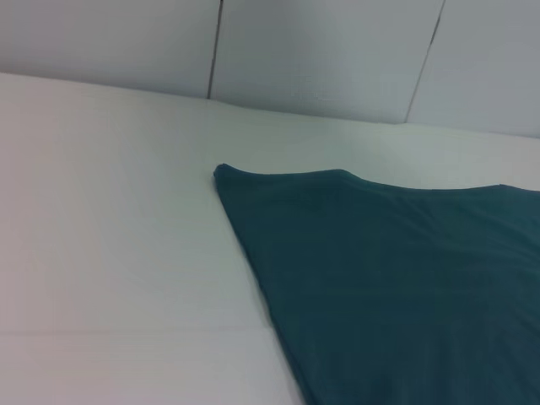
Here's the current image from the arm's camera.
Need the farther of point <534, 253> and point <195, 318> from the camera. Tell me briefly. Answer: Point <534, 253> is more distant.
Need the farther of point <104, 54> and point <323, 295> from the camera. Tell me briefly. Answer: Point <104, 54> is more distant.
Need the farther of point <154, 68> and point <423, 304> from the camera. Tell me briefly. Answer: Point <154, 68> is more distant.
